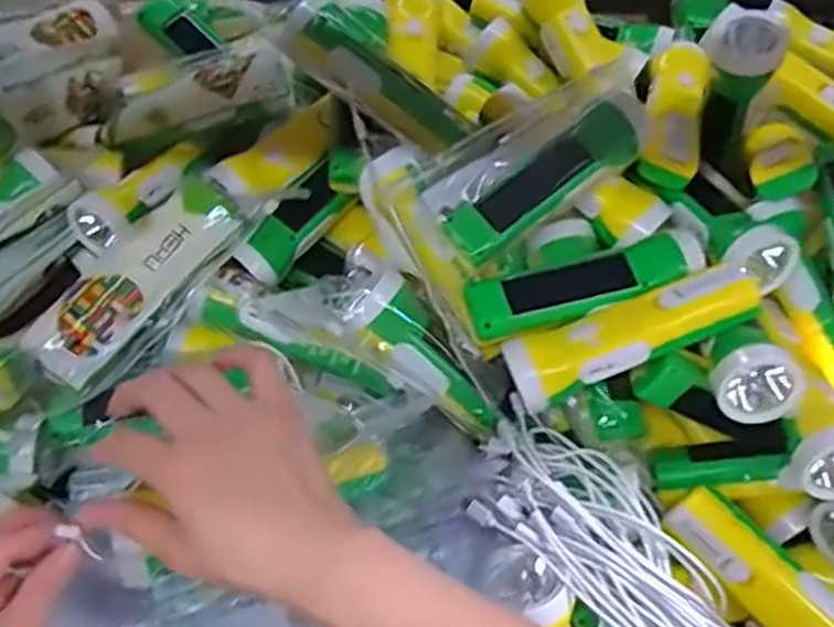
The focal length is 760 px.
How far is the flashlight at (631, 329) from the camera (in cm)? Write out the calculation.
Endpoints: (512, 381), (750, 276)
Physical size ≈ 17.4 cm
Size in the image = sqrt((750 - 512)^2 + (381 - 276)^2) = 260 px
Distance from the camera = focal length * physical size / size in the image = 760 * 17.4 / 260 = 50.9 cm
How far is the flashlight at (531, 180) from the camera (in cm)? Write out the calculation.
Endpoints: (447, 236), (637, 105)
Physical size ≈ 16.7 cm
Size in the image = sqrt((637 - 447)^2 + (236 - 105)^2) = 231 px
Distance from the camera = focal length * physical size / size in the image = 760 * 16.7 / 231 = 54.9 cm
